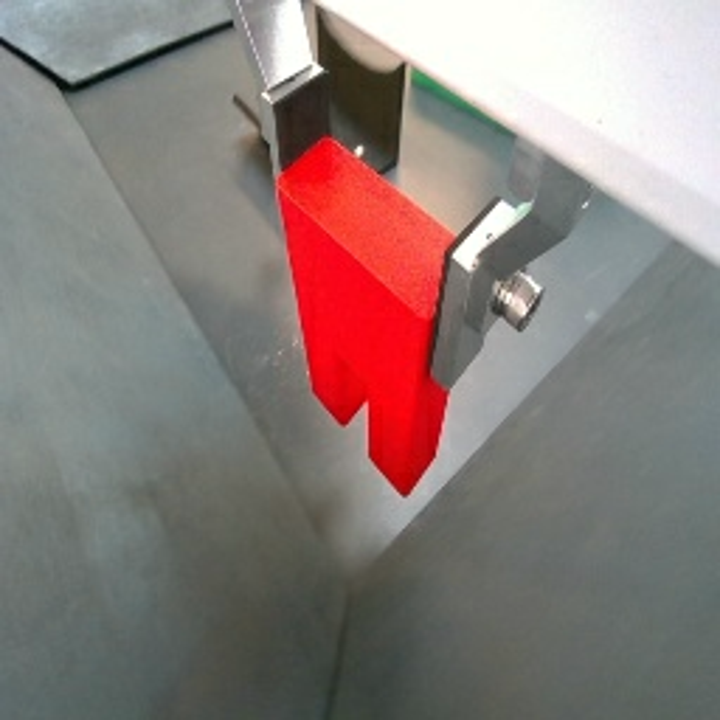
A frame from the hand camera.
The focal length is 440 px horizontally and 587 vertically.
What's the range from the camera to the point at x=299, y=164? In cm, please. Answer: 15.0
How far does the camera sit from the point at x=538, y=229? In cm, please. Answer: 9.7
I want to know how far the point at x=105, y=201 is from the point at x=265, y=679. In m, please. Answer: 0.313
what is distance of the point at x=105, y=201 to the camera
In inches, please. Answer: 14.0
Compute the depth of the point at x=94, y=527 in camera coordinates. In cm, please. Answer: 16.9
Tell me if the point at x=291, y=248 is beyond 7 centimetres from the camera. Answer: Yes.
